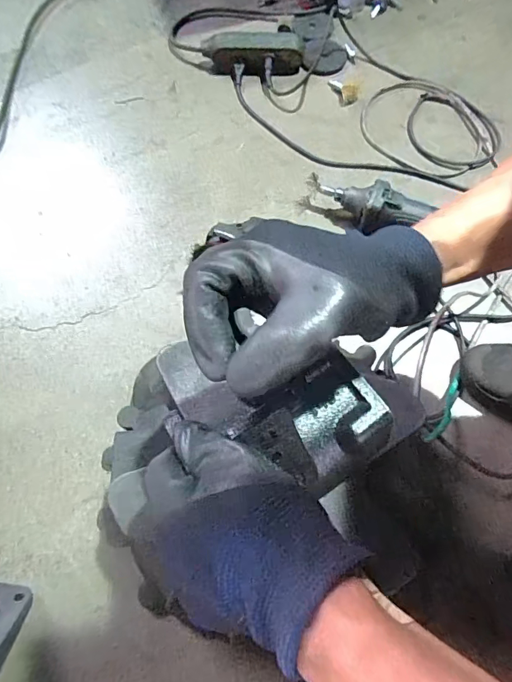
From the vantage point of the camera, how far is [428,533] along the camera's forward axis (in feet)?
1.75

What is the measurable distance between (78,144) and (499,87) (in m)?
0.78

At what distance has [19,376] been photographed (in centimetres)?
62.2

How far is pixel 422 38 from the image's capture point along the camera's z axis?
0.84 m

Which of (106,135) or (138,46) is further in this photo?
(138,46)

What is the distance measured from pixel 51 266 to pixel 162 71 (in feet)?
1.46

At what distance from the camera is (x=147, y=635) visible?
0.51 m

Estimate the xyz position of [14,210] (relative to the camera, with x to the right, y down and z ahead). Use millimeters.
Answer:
(-384, -212, 731)

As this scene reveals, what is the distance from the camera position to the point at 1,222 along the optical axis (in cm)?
72.5

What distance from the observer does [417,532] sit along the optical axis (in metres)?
0.54

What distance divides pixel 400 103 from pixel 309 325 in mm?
796

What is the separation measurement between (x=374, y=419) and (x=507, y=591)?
13.78 inches

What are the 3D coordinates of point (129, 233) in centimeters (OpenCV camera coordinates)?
(-19.6, -17.3, 70.6)

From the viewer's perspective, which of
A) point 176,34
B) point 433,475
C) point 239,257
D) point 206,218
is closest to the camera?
point 239,257

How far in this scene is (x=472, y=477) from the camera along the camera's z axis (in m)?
0.56

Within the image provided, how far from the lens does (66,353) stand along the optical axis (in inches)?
24.92

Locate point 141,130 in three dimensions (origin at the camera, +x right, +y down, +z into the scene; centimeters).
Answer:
(-19.8, -37.3, 77.8)

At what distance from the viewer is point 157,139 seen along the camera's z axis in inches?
30.42

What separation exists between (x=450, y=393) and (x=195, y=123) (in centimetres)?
63.1

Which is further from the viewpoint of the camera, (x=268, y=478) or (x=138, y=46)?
(x=138, y=46)

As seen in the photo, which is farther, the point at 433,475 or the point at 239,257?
the point at 433,475

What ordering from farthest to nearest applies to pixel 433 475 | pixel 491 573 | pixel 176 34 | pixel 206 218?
pixel 176 34, pixel 206 218, pixel 433 475, pixel 491 573

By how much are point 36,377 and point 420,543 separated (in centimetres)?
54.5
